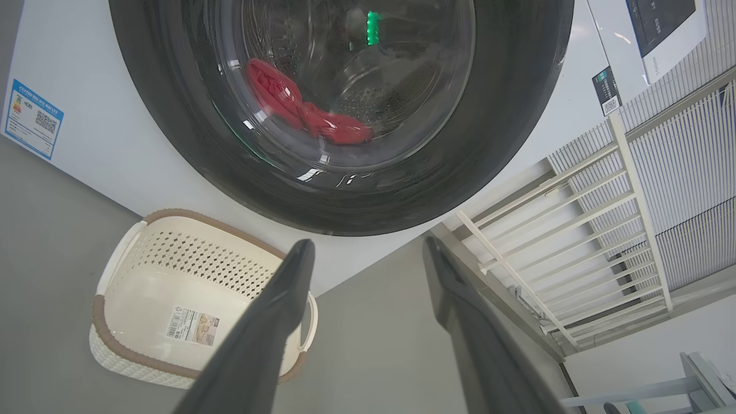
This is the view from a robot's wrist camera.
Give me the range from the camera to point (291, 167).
39.4 cm

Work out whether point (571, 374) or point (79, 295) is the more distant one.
Point (571, 374)

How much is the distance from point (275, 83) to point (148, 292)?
38.1 cm

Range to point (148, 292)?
43.1 cm

